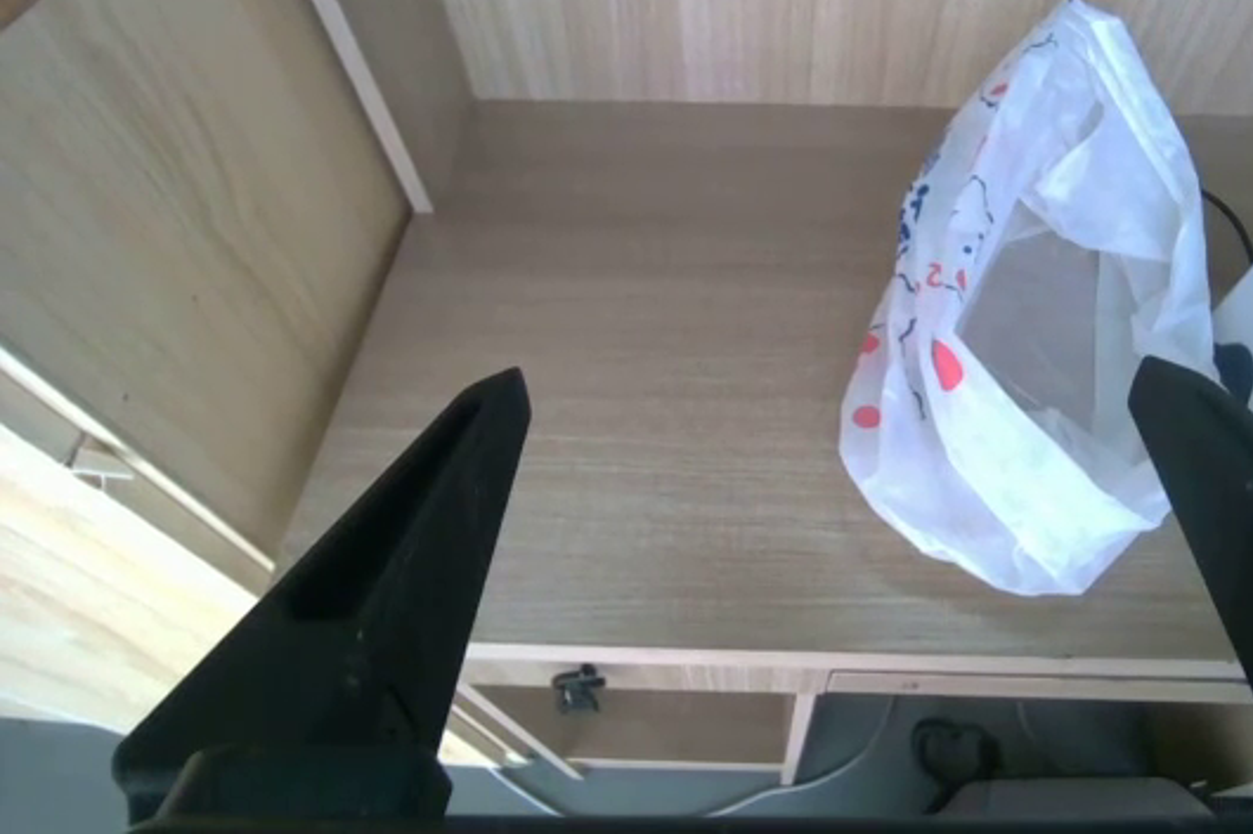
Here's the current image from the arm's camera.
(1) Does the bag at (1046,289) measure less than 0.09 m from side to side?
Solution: no
